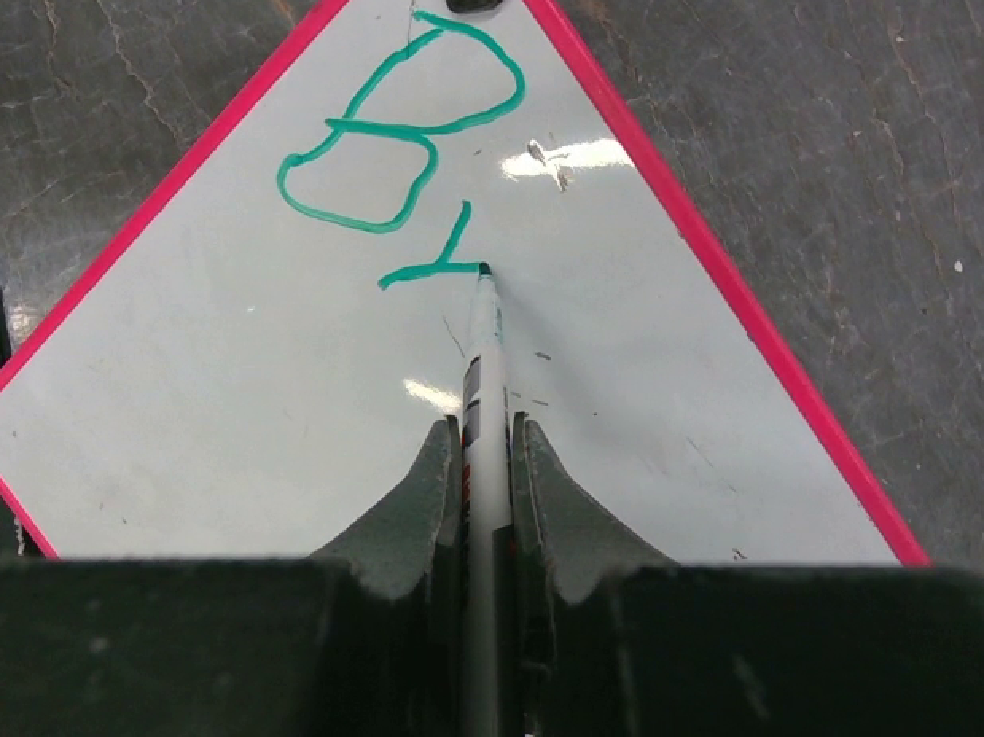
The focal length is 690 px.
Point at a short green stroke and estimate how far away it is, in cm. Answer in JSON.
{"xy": [346, 124], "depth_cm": 18.9}
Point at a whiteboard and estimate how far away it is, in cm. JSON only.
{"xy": [201, 419], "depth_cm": 24.2}
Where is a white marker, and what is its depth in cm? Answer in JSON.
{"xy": [486, 494], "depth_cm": 9.9}
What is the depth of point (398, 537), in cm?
8.1
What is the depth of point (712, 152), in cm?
41.7
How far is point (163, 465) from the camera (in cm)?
25.6
